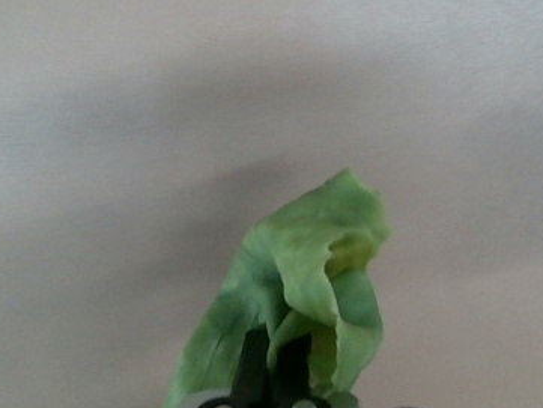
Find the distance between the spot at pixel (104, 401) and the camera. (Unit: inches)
12.8

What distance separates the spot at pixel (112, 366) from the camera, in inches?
12.6

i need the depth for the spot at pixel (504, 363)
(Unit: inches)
11.1

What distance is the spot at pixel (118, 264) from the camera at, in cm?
30.3

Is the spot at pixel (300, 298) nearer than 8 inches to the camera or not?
Yes.

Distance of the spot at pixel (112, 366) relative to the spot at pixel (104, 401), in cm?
2.1

